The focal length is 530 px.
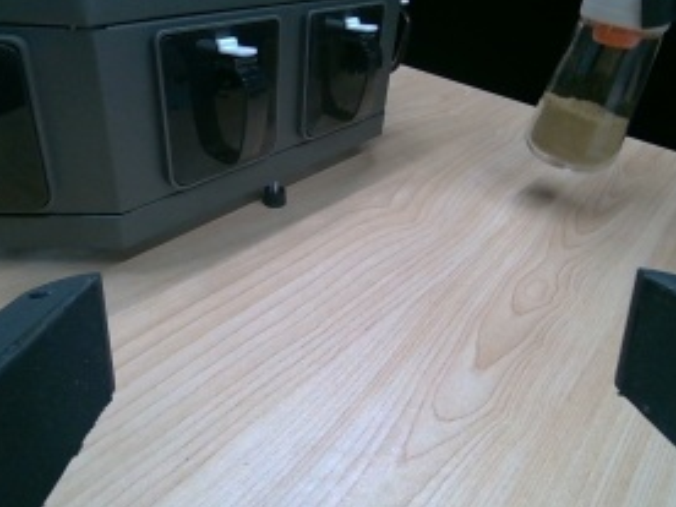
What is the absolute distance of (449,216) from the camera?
1.359ft

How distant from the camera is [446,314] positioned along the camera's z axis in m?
0.313

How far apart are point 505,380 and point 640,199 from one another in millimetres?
296

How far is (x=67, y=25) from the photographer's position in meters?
0.227

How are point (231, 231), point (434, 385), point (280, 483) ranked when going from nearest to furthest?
point (280, 483), point (434, 385), point (231, 231)

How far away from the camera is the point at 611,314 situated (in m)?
0.333

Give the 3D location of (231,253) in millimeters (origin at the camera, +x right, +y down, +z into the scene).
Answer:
(-68, 0, 338)

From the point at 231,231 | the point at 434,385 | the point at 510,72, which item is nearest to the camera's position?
the point at 434,385

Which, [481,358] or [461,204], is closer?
[481,358]

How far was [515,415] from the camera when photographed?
0.257m

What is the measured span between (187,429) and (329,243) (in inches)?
6.70

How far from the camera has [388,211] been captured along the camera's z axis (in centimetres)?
40.8

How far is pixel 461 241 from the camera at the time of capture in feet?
1.266

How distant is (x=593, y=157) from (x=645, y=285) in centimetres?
34.5

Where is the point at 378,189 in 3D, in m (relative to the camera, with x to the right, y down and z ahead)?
(0.032, -0.052, 0.438)

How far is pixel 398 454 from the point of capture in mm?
229

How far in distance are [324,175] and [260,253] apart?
5.15 inches

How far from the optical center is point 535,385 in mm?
275

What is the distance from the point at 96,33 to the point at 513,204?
0.332 metres

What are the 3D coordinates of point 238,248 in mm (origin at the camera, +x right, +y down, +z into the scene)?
(-65, -3, 344)

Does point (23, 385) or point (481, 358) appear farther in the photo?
point (481, 358)

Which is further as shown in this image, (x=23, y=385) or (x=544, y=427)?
(x=544, y=427)

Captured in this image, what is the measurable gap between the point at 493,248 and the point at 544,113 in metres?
0.113
